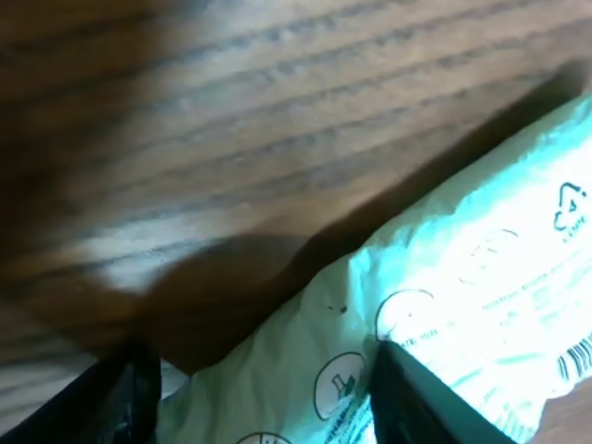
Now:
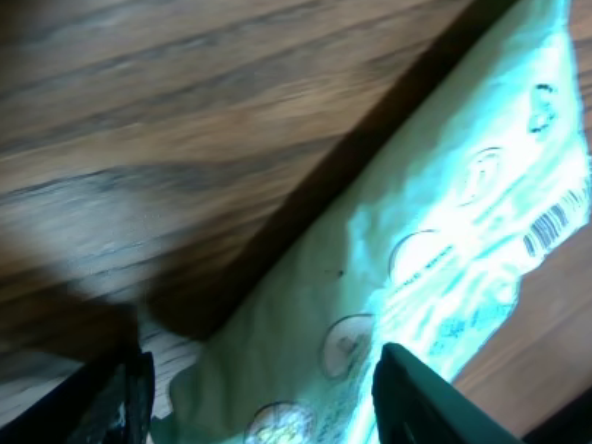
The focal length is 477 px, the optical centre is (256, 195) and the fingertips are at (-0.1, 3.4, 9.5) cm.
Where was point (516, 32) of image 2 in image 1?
[554, 130]
